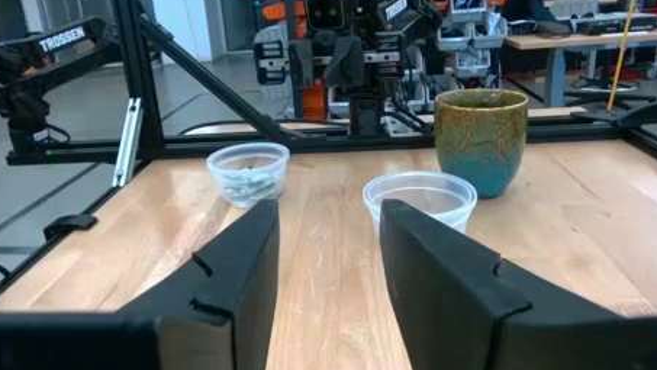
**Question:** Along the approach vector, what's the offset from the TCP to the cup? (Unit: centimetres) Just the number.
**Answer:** 37

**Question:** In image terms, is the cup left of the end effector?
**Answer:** no

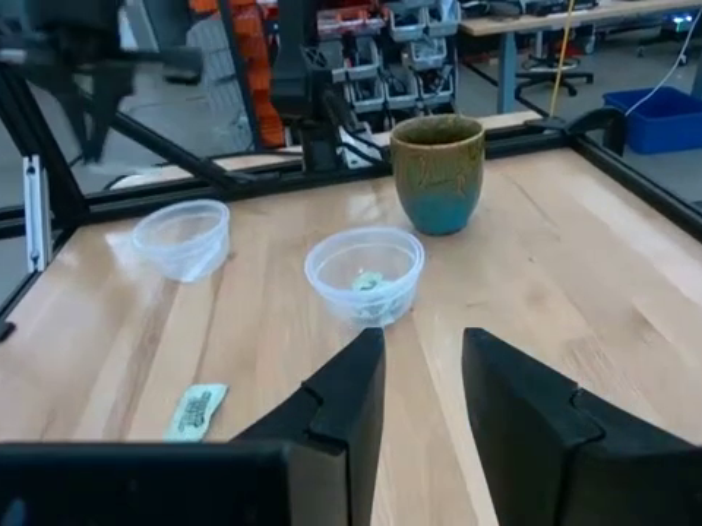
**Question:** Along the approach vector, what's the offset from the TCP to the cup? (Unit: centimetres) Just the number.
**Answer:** 37

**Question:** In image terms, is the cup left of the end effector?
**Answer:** no

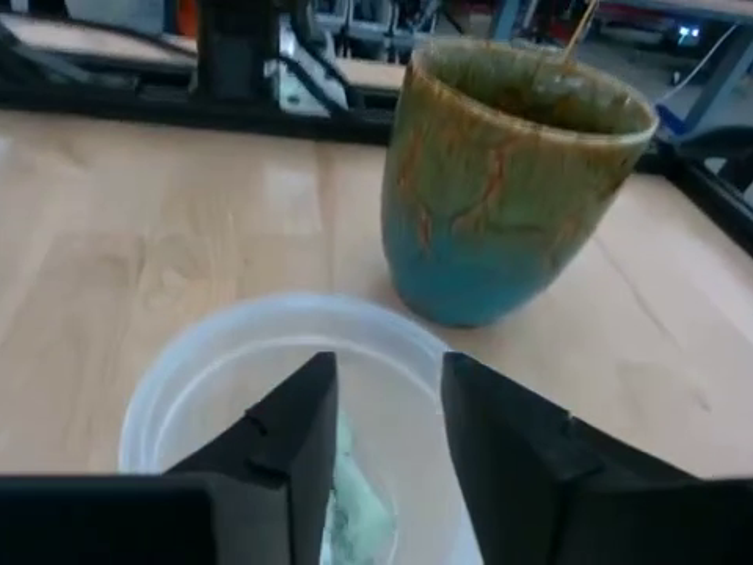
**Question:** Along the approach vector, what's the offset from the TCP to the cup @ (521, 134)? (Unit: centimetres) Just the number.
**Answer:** 8

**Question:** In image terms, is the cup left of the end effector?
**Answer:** no

